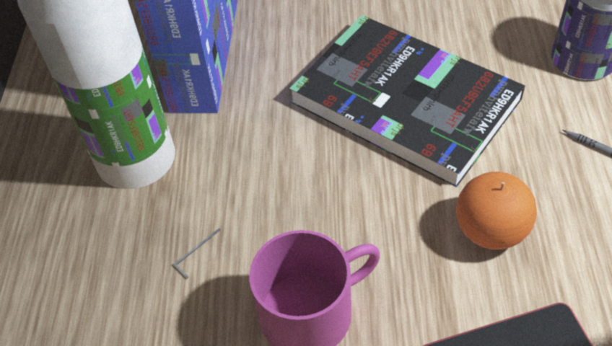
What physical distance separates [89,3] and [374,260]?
33.2 cm

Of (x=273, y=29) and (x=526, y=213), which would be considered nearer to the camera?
(x=526, y=213)

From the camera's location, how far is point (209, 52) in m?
0.79

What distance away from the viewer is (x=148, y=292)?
708mm

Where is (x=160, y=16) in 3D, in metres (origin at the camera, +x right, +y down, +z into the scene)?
(-0.145, -0.156, 0.729)

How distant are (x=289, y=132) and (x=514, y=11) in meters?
0.34

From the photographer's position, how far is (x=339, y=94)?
2.679 ft

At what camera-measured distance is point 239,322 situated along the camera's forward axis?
2.241ft

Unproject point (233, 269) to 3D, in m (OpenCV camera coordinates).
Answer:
(-0.071, 0.095, 0.717)

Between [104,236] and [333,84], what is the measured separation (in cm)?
29.9

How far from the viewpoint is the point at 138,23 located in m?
0.94

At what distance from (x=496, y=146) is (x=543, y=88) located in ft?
0.35

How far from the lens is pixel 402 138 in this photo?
0.77 meters

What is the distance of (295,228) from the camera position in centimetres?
74.2

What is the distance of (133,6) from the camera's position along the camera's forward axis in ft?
3.17

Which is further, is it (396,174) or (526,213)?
(396,174)

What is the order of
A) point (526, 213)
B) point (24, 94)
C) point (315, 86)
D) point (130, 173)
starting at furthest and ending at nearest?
point (24, 94), point (315, 86), point (130, 173), point (526, 213)
